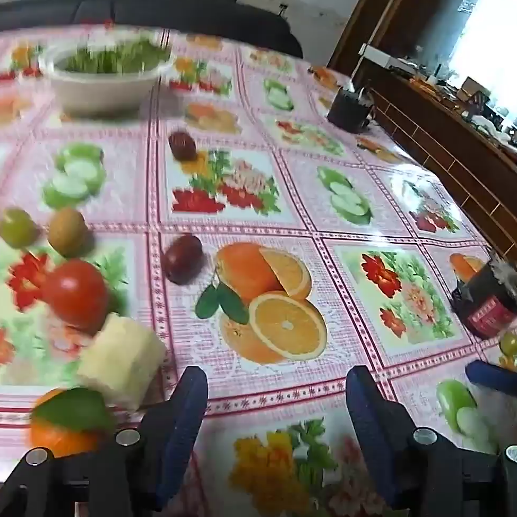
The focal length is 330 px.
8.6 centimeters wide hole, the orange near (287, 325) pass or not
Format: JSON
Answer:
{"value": true}
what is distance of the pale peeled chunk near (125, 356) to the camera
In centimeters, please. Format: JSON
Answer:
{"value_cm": 11.7}
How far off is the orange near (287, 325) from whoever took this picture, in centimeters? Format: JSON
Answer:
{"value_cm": 19.0}
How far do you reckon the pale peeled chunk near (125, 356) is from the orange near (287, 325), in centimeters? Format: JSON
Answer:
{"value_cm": 9.8}
